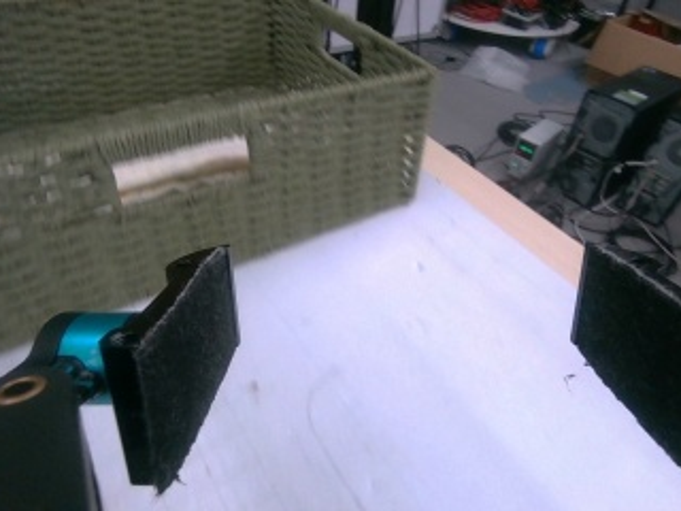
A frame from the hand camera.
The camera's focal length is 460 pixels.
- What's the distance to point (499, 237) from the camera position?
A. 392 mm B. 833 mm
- A. 392 mm
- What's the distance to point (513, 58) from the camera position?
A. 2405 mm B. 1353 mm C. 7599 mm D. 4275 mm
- A. 2405 mm
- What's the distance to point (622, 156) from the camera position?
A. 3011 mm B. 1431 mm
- B. 1431 mm
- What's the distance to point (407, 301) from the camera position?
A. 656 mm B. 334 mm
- B. 334 mm
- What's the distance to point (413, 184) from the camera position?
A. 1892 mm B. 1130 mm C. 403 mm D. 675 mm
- C. 403 mm
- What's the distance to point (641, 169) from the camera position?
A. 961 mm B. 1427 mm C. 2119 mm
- B. 1427 mm
